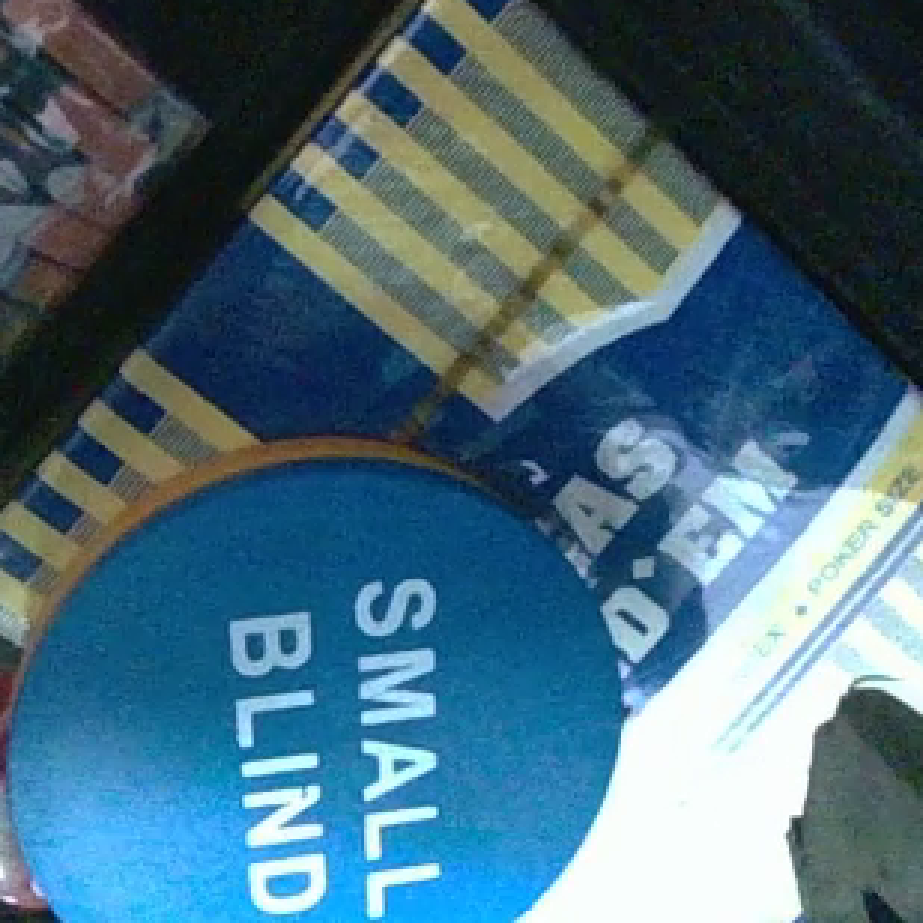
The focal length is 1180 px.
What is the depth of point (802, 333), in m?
0.100
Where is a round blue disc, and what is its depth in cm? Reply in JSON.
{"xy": [318, 724], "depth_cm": 9.1}
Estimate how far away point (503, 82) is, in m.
0.089
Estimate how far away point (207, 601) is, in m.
0.087
